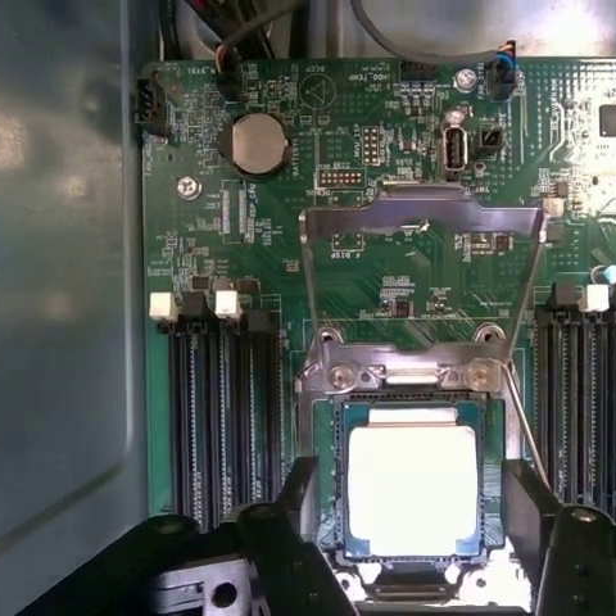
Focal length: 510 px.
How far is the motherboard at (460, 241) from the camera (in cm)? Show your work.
Physical size ≈ 16.5 cm
Edges: (460, 68), (460, 558)
Size in the image = 558 - 68 = 490 px
Depth = focal length * physical size / size in the image = 510 * 16.5 / 490 = 17.2 cm
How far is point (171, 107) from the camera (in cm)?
17.3
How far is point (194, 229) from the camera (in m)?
0.17
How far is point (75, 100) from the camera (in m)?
0.14
